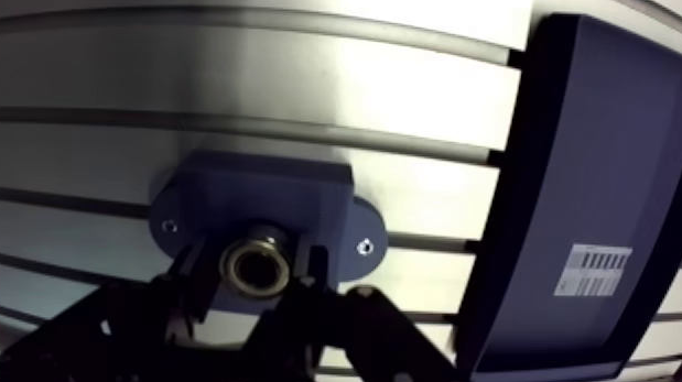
(1) depth from camera for the dark tray near <582, 155>
I need it in m. Tell me briefly.
Solution: Its depth is about 0.192 m.
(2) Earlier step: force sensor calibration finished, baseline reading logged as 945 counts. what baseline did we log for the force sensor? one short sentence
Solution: The force sensor baseline was logged as 945 counts.
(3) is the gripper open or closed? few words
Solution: Partly open, around a part
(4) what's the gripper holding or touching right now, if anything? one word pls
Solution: Connector
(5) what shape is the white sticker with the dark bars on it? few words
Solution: Roughly rectangular
